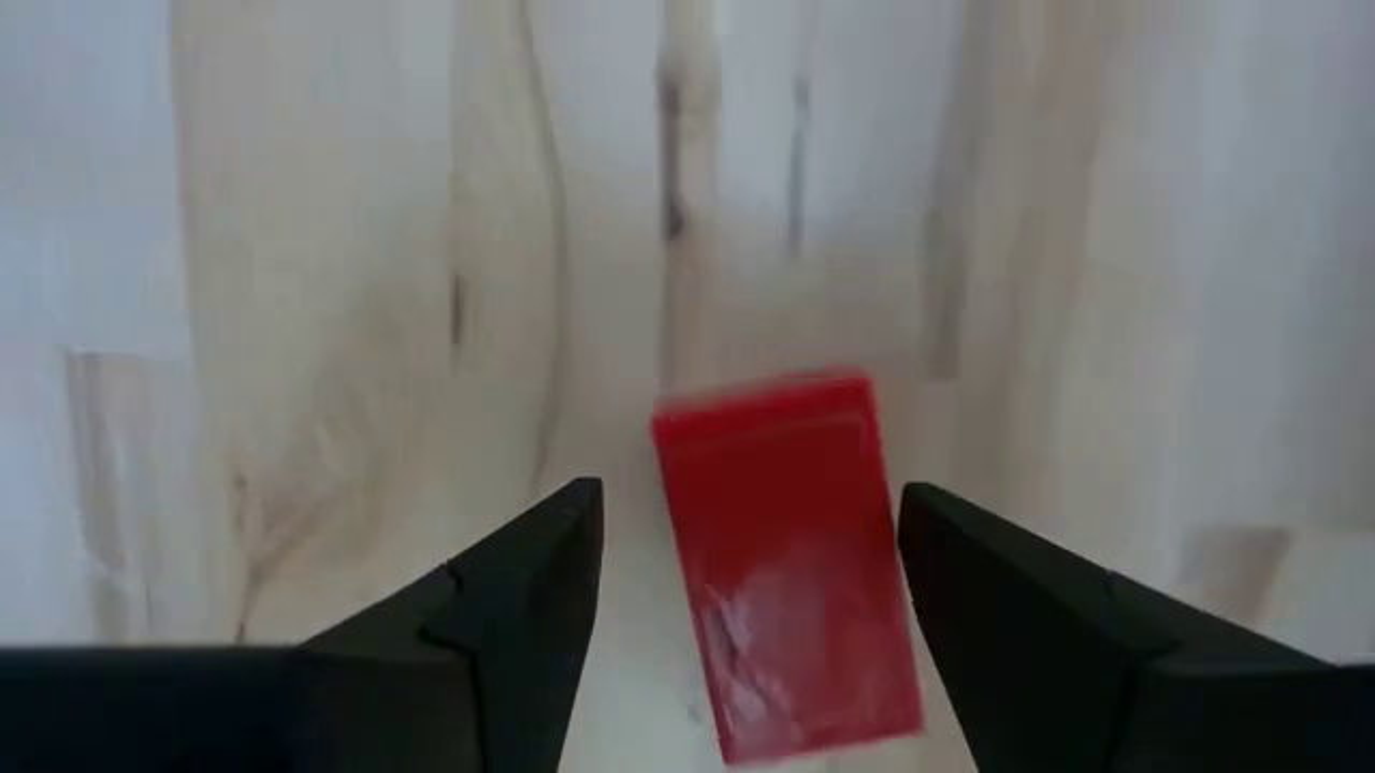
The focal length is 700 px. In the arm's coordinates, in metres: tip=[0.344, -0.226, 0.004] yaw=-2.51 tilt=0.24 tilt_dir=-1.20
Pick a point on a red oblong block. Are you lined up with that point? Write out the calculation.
Red oblong block: at (787, 555)
Where the gripper would land: (755, 508)
Offset right in the picture ≈ 0.005 m
Offset up in the picture ≈ -0.007 m
Picture right, in the arm's axes = (cos(yaw), sin(yaw)) = (cos(-2.51), sin(-2.51)) = (-0.807, -0.590)
Picture up, in the arm's axes = (-sin(yaw), cos(yaw)) = (0.590, -0.807)
Move = offset right × picture right + offset up × picture up = 0.005 × (-0.807, -0.590) + (-0.007) × (0.590, -0.807) = (-0.008, 0.003) m
New position = tip + move = (0.344, -0.226) + (-0.008, 0.003) = (0.336, -0.223) m
Distance to move = √((-0.008)² + 0.003²) = 0.009 m
Lined up (within 0.02 m)? 0.009 < 0.02, so yes
